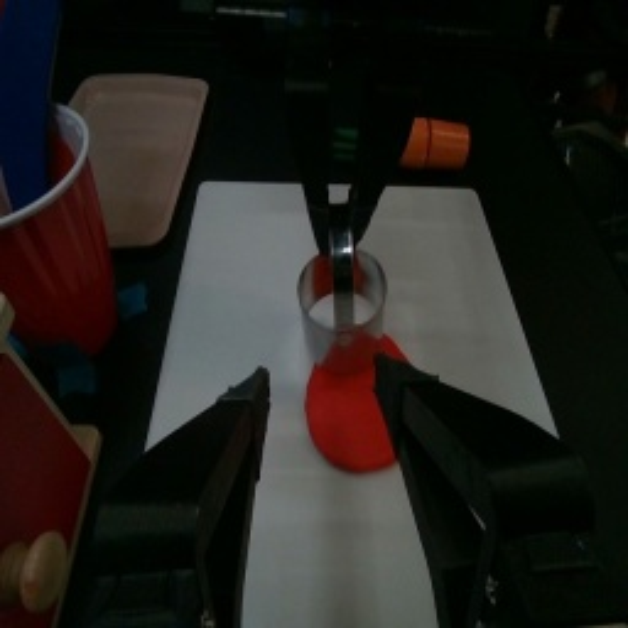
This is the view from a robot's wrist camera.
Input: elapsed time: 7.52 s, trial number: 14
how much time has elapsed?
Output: 7.52 s
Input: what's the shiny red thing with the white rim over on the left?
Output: a plastic cup
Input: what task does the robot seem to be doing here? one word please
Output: cutting
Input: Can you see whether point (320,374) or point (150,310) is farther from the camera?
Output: Point (150,310)
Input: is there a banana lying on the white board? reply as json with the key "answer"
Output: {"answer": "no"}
